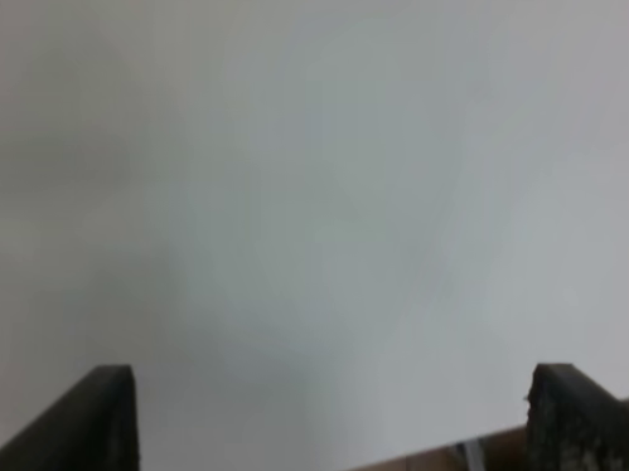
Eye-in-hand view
1. Does the table at 305,171 sit beyond the 16 centimeters mark from the camera? Yes or no?
Yes
2. Find the distance between the spot at 460,413 and the camera.
36.4 centimeters
3. The spot at 460,413 is how far from the table at 305,171?
13.5 centimeters
4. Taking depth into account, what's the distance between the spot at 146,365 and the spot at 343,111?
14.8 centimeters
5. depth from camera for the spot at 146,365
35.4 centimeters
